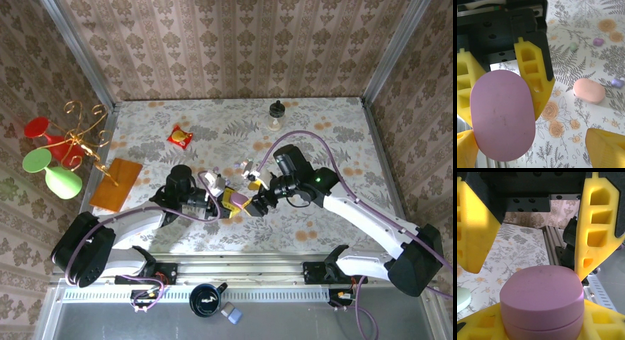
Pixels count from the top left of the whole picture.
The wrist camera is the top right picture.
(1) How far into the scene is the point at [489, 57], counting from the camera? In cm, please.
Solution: The depth is 14.2 cm.
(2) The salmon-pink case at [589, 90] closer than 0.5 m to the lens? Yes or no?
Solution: Yes
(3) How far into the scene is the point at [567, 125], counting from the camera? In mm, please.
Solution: Somewhere near 274 mm.
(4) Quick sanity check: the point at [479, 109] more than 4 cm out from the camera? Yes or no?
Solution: Yes
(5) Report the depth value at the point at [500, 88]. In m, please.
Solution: Approximately 0.087 m.
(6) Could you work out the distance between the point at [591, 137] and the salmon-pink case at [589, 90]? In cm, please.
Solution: ~18.7 cm
